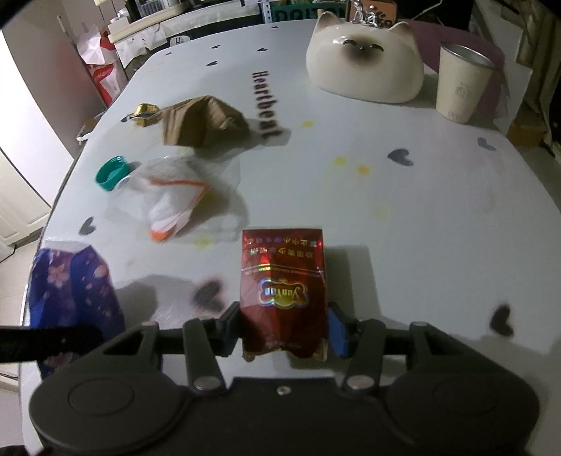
A grasp on the red packet requires a jaw opening of about 0.046 m.
In camera coordinates, the red packet has a depth of 0.132 m.
The z-distance from the camera to the cup @ x=466, y=70 is 0.206 m.
The range from the camera to the cat-shaped bowl is 0.266 m.
In the real scene, the cat-shaped bowl @ x=353, y=60 and the cup @ x=466, y=70 are separated by 0.147 m, point to point.
